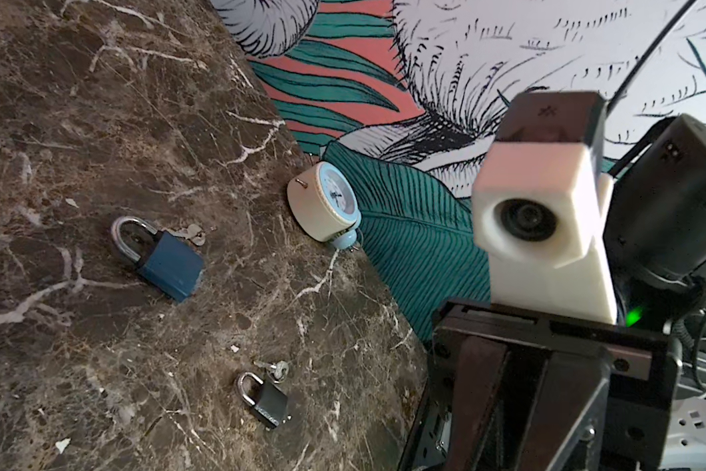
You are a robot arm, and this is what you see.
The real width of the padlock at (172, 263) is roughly 41 mm.
